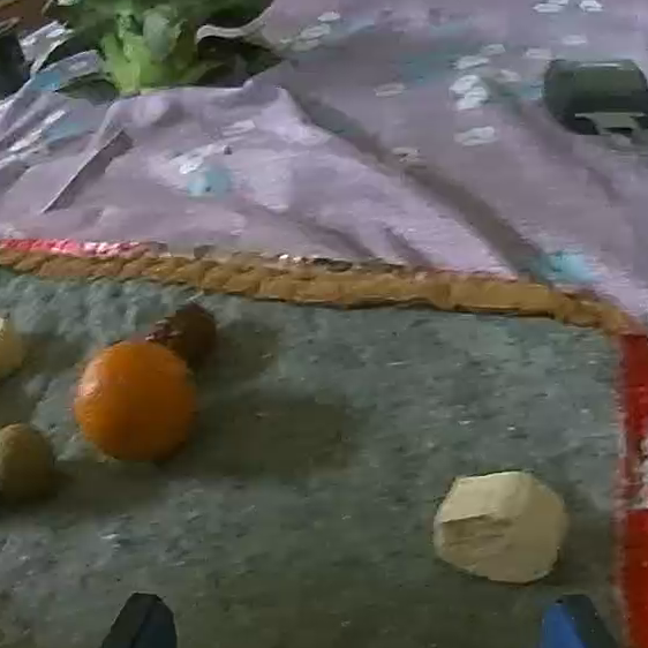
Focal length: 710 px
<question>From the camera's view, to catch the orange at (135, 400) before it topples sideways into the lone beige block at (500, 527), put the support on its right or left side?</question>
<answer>right</answer>
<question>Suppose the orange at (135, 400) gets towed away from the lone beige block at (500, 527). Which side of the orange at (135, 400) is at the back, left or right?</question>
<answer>right</answer>
